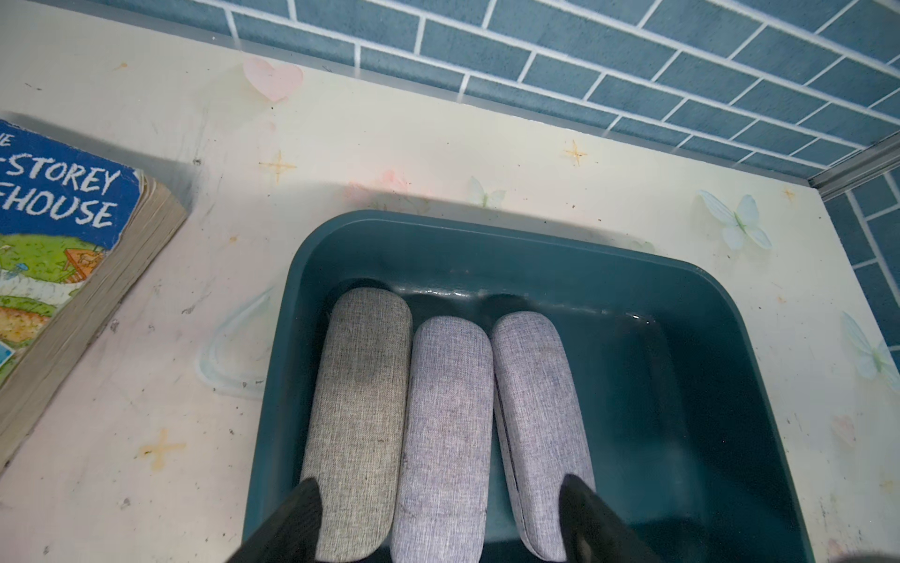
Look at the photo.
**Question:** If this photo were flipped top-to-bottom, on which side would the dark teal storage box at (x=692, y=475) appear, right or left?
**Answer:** right

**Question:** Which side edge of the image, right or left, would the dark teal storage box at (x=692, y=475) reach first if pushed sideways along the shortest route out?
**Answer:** right

